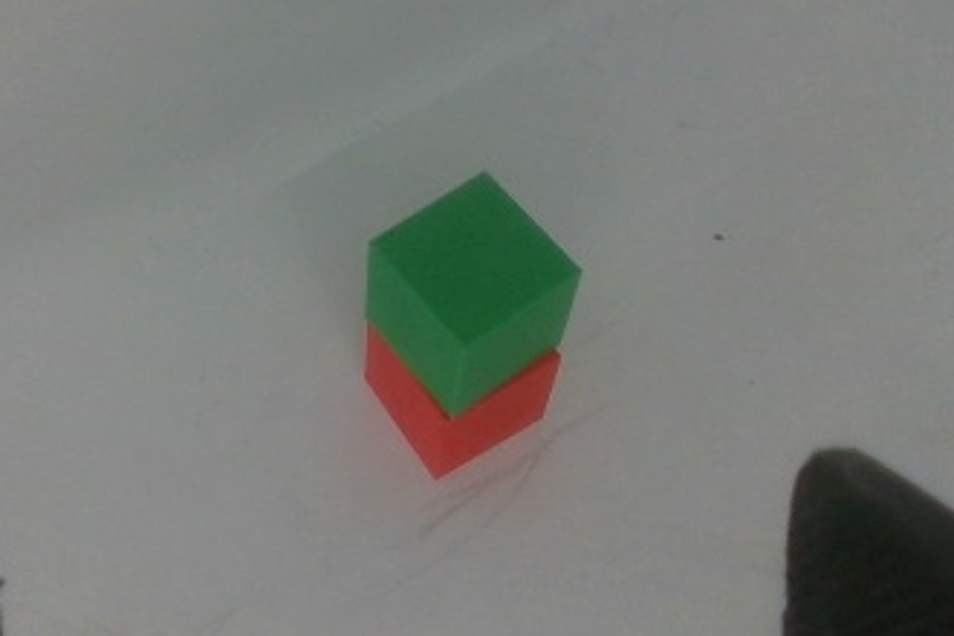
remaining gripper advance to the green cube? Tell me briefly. 10.9 inches from the fingertips.
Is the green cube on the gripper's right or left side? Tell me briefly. It's right for the green cube.
